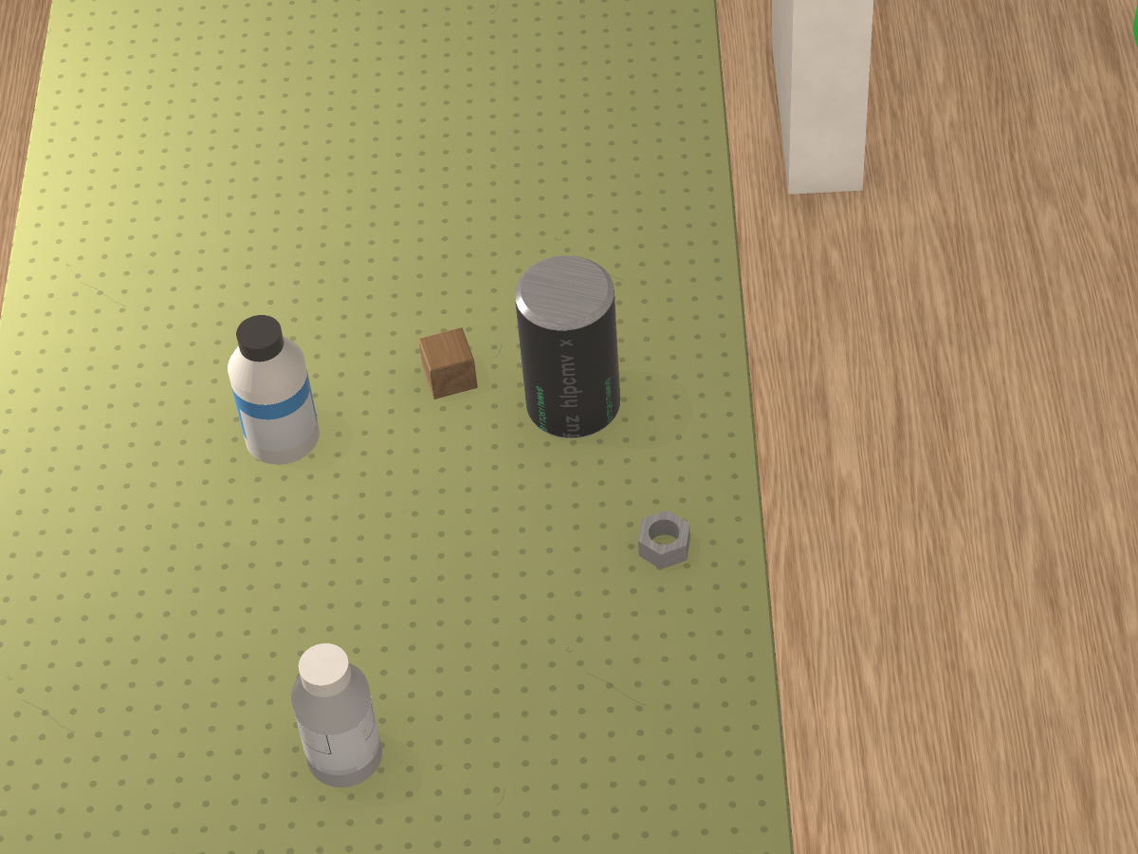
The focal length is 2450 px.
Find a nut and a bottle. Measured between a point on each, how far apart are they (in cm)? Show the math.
Nut: at (664, 528), depth ≈ 163.6 cm
Bottle: at (272, 393), depth ≈ 163.8 cm
Offset in the image plane ≈ 27.6 cm
Depth offset = 163.8 − 163.6 = 0.2 cm
Straight-line distance = √(offset in the image plane² + depth offset²) = √(27.6² + 0.2²) = 27.6 cm
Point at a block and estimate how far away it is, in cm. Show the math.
Location: (448, 362)
Opposite edges: (440, 333), (456, 393)
Span in pixels = √((456 − 440)² + (393 − 333)²) = 62 px
Physical span ≈ 4.4 cm
Depth = focal length × physical span ÷ span in pixels = 2450 × 4.4 ÷ 62 = 173.9 cm
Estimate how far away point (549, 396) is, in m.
1.662
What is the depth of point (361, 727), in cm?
149.3
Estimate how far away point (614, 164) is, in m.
1.863
